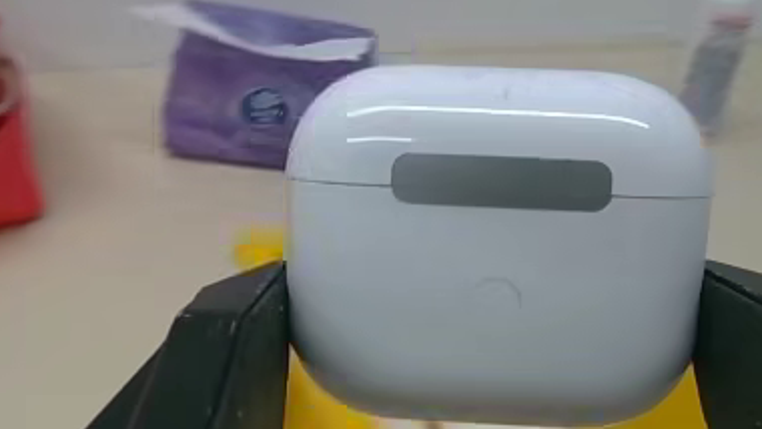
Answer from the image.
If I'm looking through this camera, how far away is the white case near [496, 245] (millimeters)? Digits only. 93
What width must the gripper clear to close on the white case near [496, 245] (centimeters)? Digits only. 5.0
